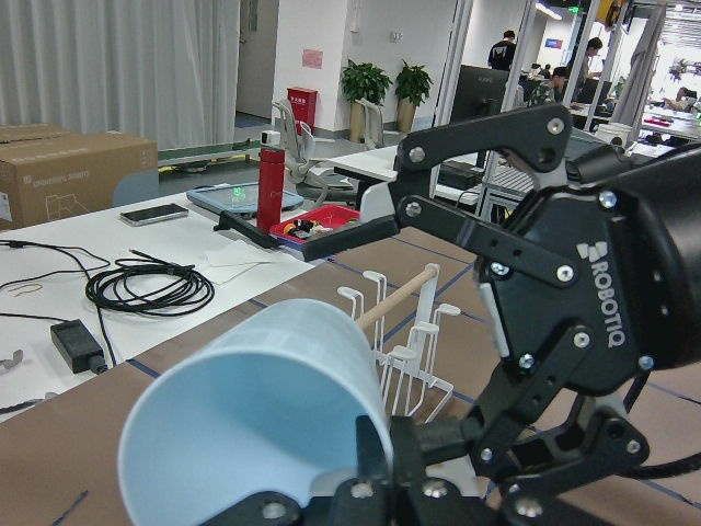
1. I'm trying to tell which is farther from the camera, pixel [106, 180] or pixel [653, 284].
pixel [106, 180]
2. Tell me by how much pixel [275, 415] is farther from the camera than pixel [129, 492]. (in inches) Just the number.
2.4
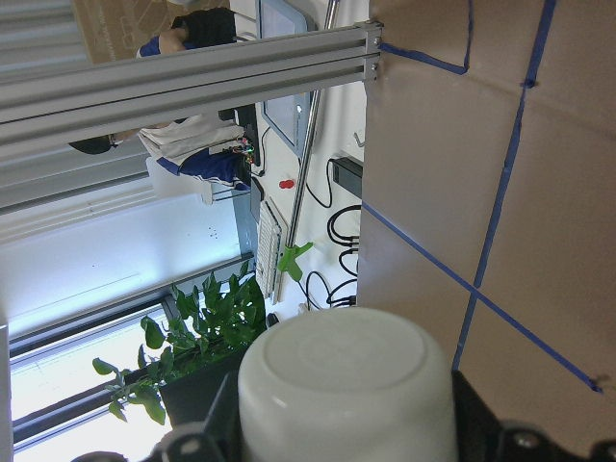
3. I'm trying to tell which is farther from the camera, pixel [372, 36] or pixel [599, 38].
pixel [372, 36]
4. Tell me by how much pixel [269, 253] is farther from the camera than pixel [257, 446]. (in inches) Just the number.
49.5
